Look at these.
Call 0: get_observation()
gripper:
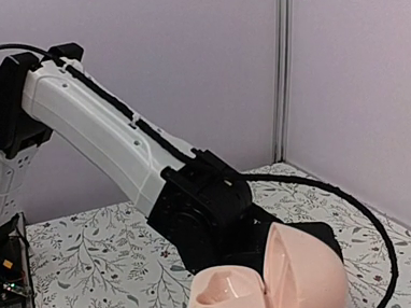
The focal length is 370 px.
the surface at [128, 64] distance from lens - 81.0 centimeters.
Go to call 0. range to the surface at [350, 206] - 78.0 centimeters.
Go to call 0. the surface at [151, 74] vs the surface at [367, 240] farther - The surface at [151, 74].
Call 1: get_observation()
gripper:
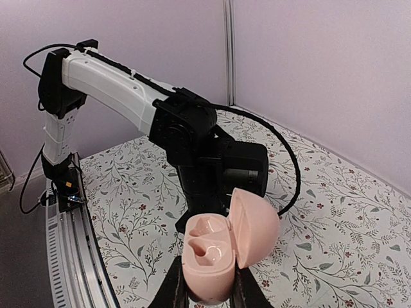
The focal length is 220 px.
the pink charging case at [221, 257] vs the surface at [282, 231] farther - The surface at [282, 231].
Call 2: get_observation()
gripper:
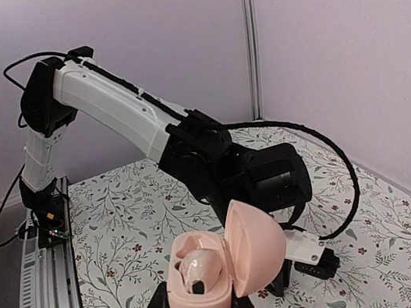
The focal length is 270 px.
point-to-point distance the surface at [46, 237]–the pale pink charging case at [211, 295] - 59.4 centimeters.
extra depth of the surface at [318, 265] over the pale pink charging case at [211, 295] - 20.7 centimeters.
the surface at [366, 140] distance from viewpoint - 61.1 centimeters.
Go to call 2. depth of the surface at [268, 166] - 27.4 centimeters.
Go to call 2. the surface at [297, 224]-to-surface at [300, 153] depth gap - 23.2 centimeters.
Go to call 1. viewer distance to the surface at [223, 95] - 101.9 centimeters.
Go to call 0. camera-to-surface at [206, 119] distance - 94.9 centimeters.
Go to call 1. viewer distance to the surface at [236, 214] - 8.8 centimeters.
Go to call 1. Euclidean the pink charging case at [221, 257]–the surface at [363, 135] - 66.4 centimeters.
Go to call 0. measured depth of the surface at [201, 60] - 89.1 centimeters.
